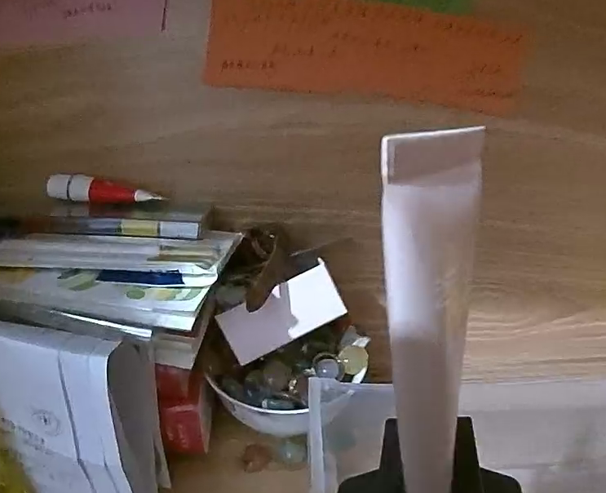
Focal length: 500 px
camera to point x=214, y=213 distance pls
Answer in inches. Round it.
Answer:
13in.
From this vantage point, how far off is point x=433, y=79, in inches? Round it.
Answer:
12in.
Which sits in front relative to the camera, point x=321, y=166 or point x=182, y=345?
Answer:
Point x=182, y=345.
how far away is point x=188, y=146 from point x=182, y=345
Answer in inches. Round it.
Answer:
5in.
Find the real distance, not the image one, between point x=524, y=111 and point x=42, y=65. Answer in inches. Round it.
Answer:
13in.
